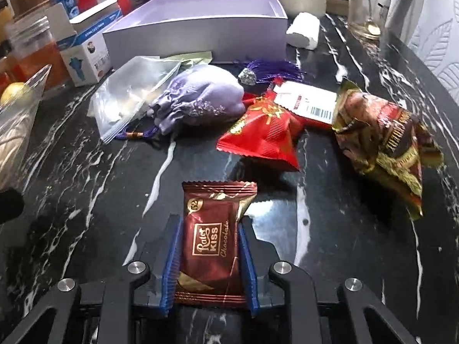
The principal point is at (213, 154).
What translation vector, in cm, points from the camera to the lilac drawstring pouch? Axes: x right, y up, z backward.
(-0.5, 4.7, -17.0)
